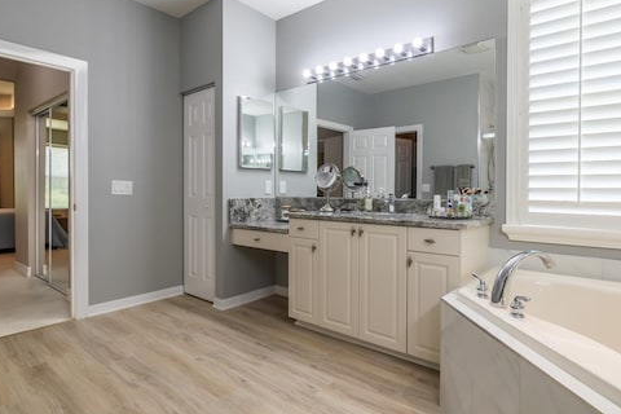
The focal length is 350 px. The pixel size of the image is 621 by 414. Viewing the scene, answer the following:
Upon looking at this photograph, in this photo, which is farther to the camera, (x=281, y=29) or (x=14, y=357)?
(x=281, y=29)

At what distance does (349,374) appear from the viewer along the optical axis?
2083 millimetres

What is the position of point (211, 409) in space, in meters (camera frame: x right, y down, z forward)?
(-0.47, 0.98, 1.81)

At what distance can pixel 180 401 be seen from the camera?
188 centimetres

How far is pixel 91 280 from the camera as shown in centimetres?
310

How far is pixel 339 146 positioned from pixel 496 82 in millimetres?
1319

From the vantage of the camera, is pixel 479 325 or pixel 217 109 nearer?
pixel 479 325

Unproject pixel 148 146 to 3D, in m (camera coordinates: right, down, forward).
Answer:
(-1.53, -0.59, 3.40)

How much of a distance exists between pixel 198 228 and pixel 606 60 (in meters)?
3.36

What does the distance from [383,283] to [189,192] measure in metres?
2.26

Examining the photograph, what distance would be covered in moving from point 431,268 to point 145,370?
1788mm

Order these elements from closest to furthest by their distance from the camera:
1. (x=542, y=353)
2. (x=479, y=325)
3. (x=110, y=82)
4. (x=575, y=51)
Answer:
(x=542, y=353), (x=479, y=325), (x=575, y=51), (x=110, y=82)

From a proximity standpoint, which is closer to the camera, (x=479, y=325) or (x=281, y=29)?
(x=479, y=325)

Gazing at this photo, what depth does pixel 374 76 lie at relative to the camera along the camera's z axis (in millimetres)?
2760

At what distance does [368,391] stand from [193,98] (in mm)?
2989

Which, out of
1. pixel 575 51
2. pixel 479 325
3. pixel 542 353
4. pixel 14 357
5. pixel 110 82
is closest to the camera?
pixel 542 353

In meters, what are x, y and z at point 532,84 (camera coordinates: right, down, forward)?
(1.33, -0.74, 1.97)

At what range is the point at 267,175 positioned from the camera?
3535mm

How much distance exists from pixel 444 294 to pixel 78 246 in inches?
112

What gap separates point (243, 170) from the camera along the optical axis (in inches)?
131

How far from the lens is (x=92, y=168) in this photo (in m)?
3.06

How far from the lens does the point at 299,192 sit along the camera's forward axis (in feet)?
11.2

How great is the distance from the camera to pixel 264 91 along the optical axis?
11.4ft
